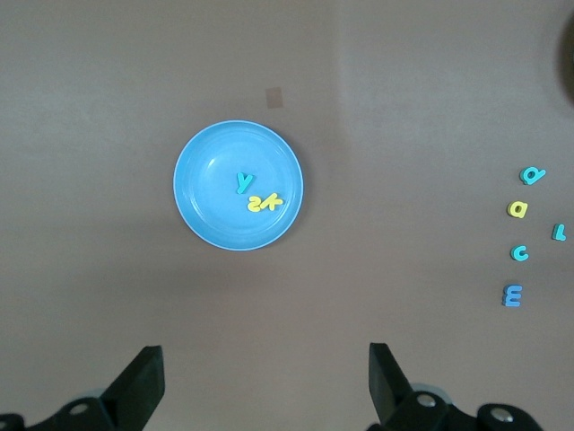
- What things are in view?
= A blue plate with a few small colorful letter pieces on it, more letter pieces off to the right, and black gripper fingers at the bottom edge.
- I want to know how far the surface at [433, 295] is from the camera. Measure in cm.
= 57.3
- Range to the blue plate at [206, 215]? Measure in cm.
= 55.2
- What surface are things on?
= They are on a smooth, plain grayish-brown surface.
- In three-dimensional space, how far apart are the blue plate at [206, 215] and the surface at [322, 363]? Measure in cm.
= 31.9
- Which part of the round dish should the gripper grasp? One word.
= Rim
